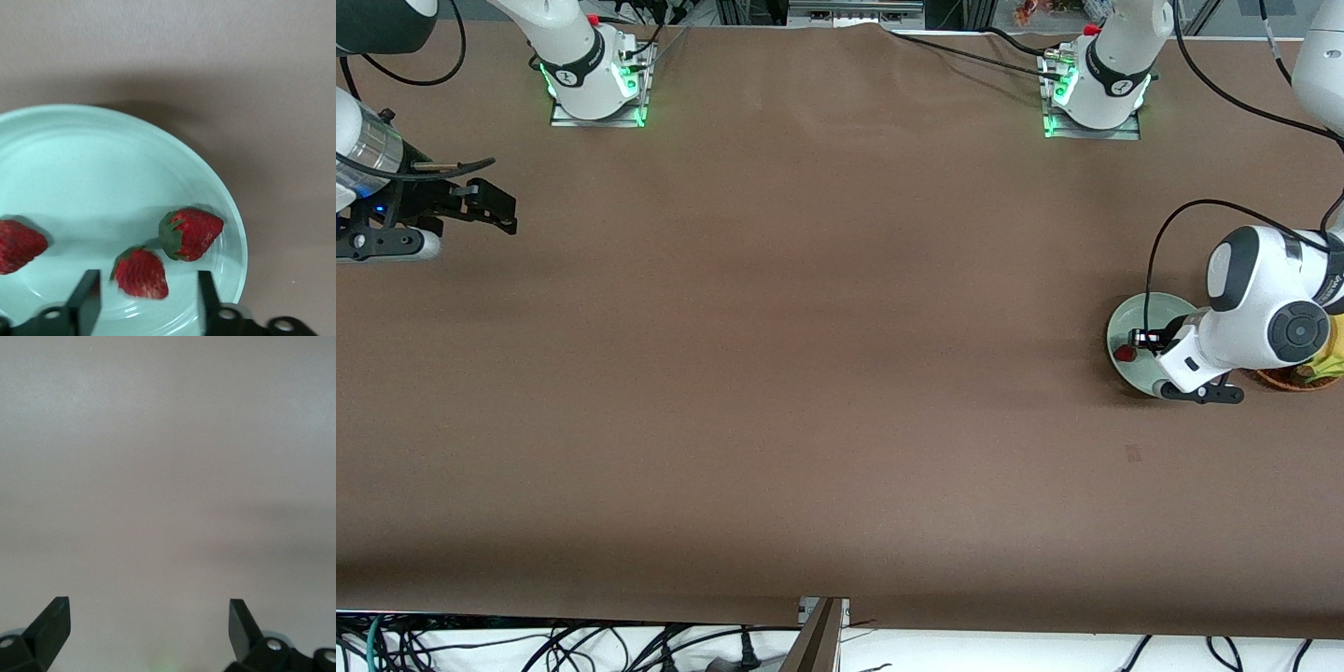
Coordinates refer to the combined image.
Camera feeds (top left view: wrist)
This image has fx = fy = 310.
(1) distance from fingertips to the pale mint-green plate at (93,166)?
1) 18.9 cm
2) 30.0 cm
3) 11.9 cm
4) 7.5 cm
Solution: 4
